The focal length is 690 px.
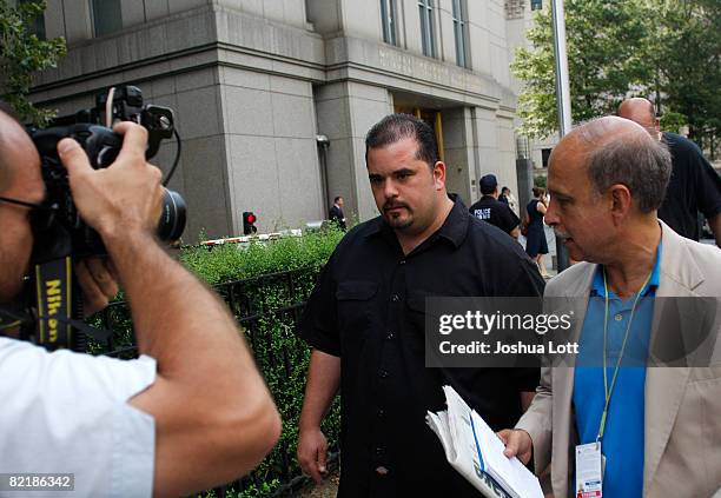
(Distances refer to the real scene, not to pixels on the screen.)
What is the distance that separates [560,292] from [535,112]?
110ft

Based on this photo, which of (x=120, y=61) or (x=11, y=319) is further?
(x=120, y=61)

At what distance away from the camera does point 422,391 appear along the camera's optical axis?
8.90 feet

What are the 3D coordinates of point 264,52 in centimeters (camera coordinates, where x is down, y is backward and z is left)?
(-438, -1533, 214)

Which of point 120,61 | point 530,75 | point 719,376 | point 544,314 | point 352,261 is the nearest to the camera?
point 719,376

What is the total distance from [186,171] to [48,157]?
14.3 metres

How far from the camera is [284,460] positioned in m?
4.43

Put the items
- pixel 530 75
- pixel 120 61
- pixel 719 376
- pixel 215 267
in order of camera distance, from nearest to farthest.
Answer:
pixel 719 376, pixel 215 267, pixel 120 61, pixel 530 75

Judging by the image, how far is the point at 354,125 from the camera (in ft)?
58.1

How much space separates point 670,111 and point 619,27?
17.7 feet

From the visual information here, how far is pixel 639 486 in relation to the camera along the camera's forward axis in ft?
6.68

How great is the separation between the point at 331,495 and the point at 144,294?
385 cm

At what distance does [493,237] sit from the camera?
292cm

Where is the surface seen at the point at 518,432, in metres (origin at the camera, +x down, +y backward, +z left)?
(0.62, -2.33, -0.54)

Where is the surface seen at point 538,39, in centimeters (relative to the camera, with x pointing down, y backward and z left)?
(-1022, -3359, -870)

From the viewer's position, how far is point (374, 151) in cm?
306

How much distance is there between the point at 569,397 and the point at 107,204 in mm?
1555

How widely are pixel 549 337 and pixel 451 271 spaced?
1.74 ft

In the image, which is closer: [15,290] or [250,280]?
[15,290]

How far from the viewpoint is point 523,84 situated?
4922 centimetres

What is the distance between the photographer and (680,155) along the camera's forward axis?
13.9 ft

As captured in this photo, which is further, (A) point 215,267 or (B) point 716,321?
(A) point 215,267

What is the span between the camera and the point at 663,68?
34719 mm
